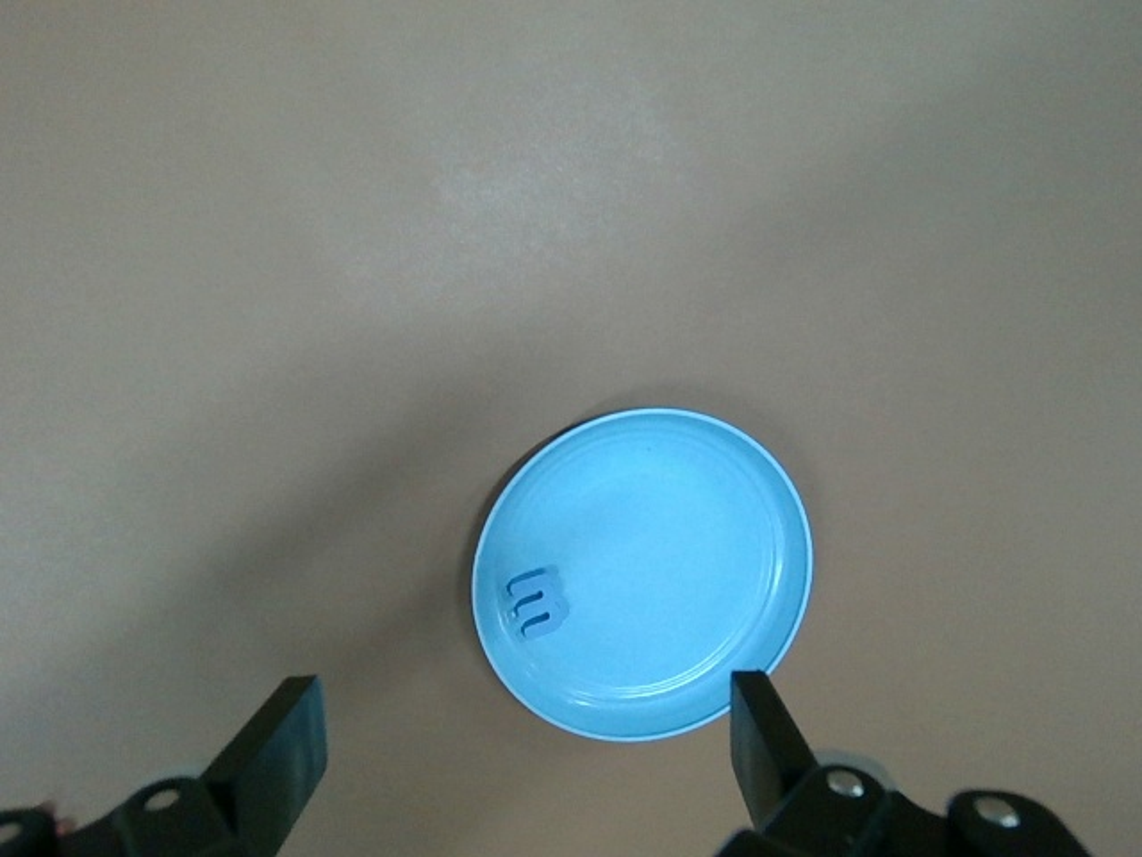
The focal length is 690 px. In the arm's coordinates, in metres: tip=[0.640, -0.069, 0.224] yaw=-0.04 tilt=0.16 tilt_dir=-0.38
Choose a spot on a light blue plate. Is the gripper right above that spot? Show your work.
Light blue plate: pixel (645, 570)
Going straight down, the gripper lands at: (491, 471)
Gap right in the image: about 0.089 m
Gap up in the image: about -0.064 m
Image right, in the arm's axes = (cos(yaw), sin(yaw)) = (cos(-0.04), sin(-0.04)) = (0.999, -0.040)
Image up, in the arm's axes = (-sin(yaw), cos(yaw)) = (0.040, 0.999)
Move = gap right * image right + gap up * image up = 0.089 * (0.999, -0.040) + (-0.064) * (0.040, 0.999) = (0.086, -0.067) m
Target = tip + move = (0.640, -0.069) + (0.086, -0.067) = (0.726, -0.136) m
Distance to move = sqrt(0.086^2 + (-0.067)^2) = 0.109 m
Lined up (within 0.02 m)? 0.109 >= 0.02, so no
